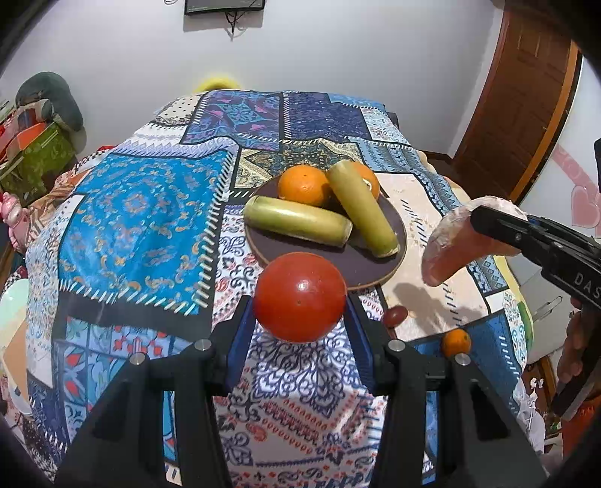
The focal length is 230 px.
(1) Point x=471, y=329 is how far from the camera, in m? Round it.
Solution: 0.21 m
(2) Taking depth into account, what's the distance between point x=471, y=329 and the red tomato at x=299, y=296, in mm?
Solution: 249 mm
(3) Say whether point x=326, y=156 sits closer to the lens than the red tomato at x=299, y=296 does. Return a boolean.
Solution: false
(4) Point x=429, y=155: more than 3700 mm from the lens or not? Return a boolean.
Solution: false
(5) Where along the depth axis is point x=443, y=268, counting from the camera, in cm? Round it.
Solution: 16 cm
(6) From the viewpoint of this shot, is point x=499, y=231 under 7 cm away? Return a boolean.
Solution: false
